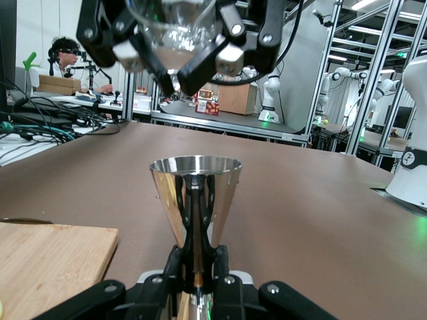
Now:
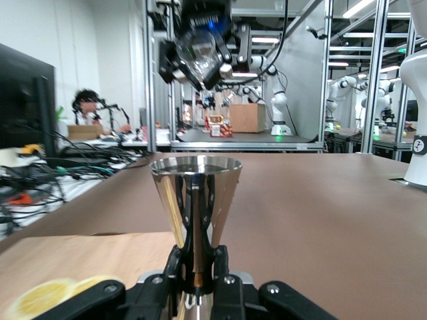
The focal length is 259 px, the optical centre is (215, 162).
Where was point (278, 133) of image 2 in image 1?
[265, 118]
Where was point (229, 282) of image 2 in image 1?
on the gripper
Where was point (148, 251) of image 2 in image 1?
[68, 254]
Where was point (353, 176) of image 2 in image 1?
[334, 179]
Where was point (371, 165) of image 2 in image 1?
[354, 169]
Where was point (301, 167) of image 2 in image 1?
[283, 161]
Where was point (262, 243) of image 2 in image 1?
hidden
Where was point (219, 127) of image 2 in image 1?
[205, 103]
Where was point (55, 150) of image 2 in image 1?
[6, 101]
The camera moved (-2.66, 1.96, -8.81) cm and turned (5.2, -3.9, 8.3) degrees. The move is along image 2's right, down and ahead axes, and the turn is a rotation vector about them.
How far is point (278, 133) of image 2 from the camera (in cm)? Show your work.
Same point in image 1: (265, 118)
Lens distortion: small
Corrected for the turn = (265, 118) rotated by (-5.2, 3.9, -8.3) degrees = (278, 133)
Shift in x = 278 − 278 = 0 px, too small to triangulate
Depth by eye ≈ 258.0 cm
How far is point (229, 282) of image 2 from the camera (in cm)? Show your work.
Same point in image 1: it moves with the camera, so can't triangulate
Depth by eye ≈ 11.6 cm
